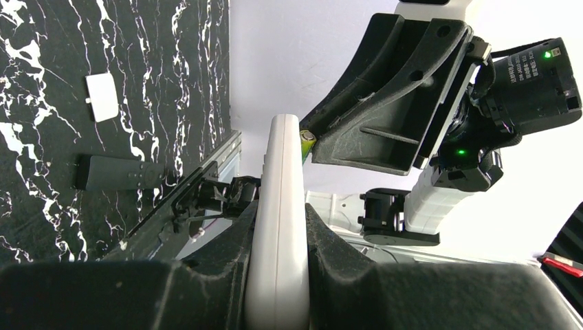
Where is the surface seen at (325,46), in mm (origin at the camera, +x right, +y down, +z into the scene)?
(96, -295, 719)

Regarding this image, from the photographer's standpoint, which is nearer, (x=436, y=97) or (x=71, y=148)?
(x=436, y=97)

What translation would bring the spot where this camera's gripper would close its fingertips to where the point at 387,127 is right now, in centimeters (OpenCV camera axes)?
(6.7, -4.3, 4.0)

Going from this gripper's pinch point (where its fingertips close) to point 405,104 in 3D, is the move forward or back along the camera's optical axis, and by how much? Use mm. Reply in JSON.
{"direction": "forward", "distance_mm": 42}

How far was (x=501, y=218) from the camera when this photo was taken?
2.726 feet

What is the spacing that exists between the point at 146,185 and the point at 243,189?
197mm

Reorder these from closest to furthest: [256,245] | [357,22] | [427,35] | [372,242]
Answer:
[256,245]
[427,35]
[372,242]
[357,22]

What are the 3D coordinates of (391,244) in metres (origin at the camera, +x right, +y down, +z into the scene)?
(0.191, 0.138, 0.535)

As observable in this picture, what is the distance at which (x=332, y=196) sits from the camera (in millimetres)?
553

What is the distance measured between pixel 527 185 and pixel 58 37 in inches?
39.23

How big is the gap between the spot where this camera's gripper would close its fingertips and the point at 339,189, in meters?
0.74

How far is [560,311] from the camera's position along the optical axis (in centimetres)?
3.1

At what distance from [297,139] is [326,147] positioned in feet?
0.08

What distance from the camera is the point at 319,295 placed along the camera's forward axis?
0.237ft

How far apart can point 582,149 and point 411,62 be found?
2.694 feet

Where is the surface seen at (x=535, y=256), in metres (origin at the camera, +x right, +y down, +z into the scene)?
(0.737, 0.261, 0.867)

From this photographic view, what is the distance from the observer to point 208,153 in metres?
0.66

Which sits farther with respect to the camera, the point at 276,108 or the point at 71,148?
the point at 276,108

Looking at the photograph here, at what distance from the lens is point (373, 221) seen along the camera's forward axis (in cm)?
51.9

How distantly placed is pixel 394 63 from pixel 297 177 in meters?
0.14

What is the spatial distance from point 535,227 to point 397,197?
0.59 m

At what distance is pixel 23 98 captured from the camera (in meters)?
0.24

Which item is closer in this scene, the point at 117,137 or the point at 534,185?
the point at 117,137

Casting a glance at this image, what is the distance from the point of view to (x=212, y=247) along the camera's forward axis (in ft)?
0.28

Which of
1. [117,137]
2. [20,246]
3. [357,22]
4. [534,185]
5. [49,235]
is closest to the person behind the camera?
[20,246]

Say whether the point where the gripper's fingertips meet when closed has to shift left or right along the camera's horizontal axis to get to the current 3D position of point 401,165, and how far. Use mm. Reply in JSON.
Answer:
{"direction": "right", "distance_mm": 80}

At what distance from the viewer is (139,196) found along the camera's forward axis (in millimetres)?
422
